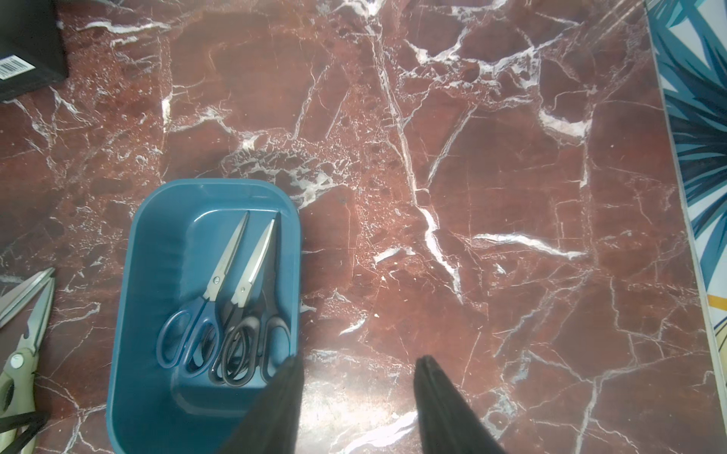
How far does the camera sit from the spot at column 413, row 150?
about 32.3 cm
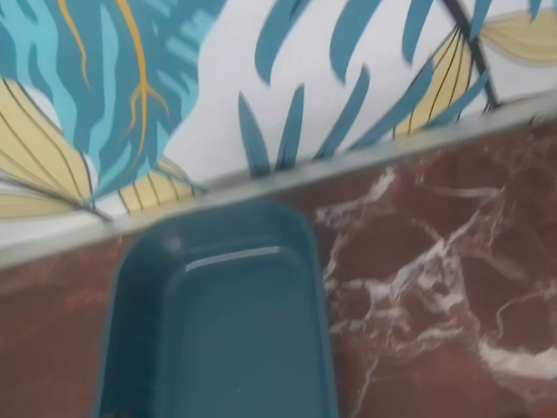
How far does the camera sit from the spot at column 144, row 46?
about 33.6 cm
